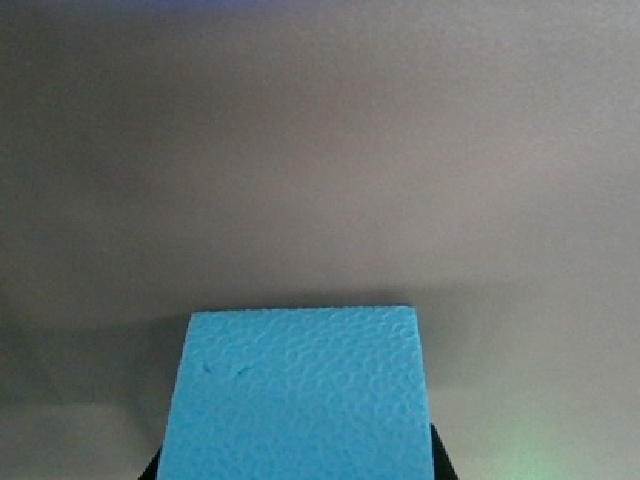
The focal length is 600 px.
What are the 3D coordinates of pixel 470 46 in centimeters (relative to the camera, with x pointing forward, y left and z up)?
(11.1, -2.8, 3.7)

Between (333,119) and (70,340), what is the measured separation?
97 millimetres

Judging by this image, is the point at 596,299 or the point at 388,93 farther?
the point at 596,299

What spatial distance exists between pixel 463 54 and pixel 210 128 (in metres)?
0.05

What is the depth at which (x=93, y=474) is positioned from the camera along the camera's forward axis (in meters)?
0.21

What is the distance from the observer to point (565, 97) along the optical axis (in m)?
0.12

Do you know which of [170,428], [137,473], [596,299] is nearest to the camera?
[170,428]

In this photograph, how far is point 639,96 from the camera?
116 mm

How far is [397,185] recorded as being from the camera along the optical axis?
131mm

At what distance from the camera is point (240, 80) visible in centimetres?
11.6

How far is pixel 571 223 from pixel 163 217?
0.310 ft

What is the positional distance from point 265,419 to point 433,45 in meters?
0.09

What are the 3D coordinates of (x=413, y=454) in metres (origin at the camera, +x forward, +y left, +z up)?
(0.123, -0.019, -0.044)

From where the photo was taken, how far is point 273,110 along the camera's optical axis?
4.70 inches

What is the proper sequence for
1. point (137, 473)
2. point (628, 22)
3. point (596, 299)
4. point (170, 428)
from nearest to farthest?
point (628, 22) < point (170, 428) < point (596, 299) < point (137, 473)

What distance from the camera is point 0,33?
0.361ft

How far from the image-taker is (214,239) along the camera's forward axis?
141 mm

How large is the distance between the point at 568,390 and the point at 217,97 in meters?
0.13

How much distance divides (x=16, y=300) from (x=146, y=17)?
0.281ft

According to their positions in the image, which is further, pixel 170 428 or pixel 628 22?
pixel 170 428

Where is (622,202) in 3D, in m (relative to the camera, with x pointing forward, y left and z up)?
(0.133, -0.069, 0.009)

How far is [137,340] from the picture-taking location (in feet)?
0.54
